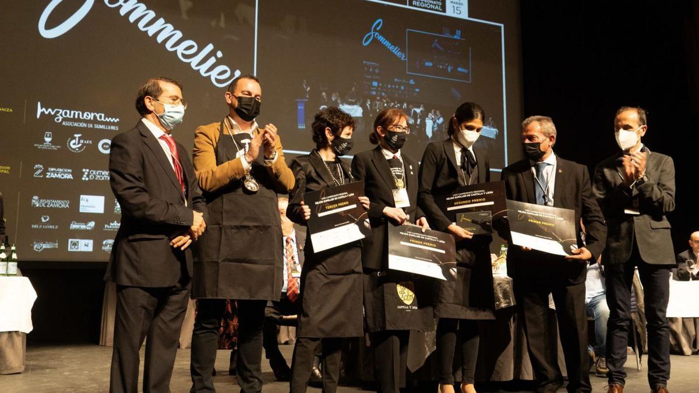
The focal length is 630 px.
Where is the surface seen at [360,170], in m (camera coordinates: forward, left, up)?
(3.06, -0.05, 0.12)

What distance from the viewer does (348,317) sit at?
9.27 ft

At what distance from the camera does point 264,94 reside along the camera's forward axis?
5973 mm

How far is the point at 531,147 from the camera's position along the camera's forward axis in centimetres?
321

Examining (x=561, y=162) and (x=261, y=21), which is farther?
(x=261, y=21)

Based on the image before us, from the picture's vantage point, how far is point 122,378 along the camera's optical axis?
2.38 m

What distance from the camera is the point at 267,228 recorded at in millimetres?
2734

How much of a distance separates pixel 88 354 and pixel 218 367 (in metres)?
1.34

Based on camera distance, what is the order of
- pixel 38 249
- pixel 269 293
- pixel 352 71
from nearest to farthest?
pixel 269 293, pixel 38 249, pixel 352 71

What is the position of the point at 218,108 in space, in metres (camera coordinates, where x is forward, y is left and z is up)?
(5.84, 1.22, 0.82)

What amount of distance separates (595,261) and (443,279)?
0.82 m

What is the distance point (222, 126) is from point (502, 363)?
2.21 metres

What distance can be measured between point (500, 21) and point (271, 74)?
2.75 metres

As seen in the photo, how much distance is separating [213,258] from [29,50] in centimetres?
366

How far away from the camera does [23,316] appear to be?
168 inches

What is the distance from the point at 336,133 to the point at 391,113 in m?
0.29

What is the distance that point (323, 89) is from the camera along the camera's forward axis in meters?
6.17

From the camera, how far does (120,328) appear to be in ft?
7.91

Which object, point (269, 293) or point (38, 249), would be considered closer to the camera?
point (269, 293)

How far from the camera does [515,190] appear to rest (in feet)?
10.6

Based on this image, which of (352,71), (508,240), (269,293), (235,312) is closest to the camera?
(269,293)

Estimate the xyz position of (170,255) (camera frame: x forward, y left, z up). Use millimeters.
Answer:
(2500, 711, -236)

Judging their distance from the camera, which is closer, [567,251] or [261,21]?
[567,251]
